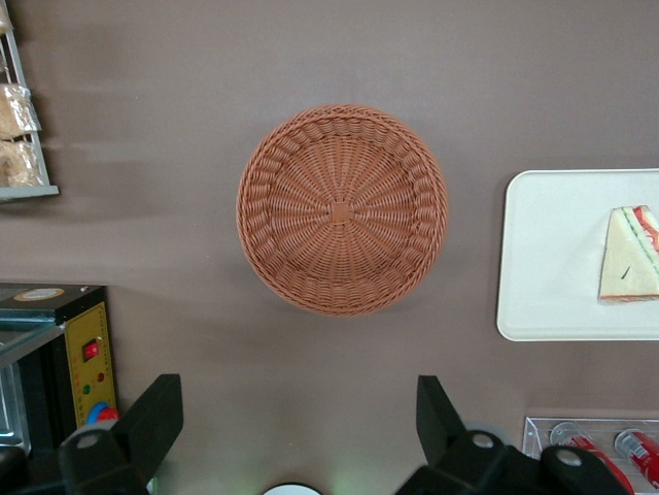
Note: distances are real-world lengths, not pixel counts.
(1) The point at column 99, row 210 from the point at column 590, row 306, distance?
Solution: 30.9 in.
(2) I need the actual distance from the tray at pixel column 546, row 259 to the point at column 189, row 173, not the on-screen one.
Solution: 22.0 in.
(3) Can you tell how far the point at column 434, row 384 is from the camera?
Solution: 5.3 in.
(4) How far is the tray at pixel column 546, row 259 from where the picture was taken?
Solution: 24.1 in.
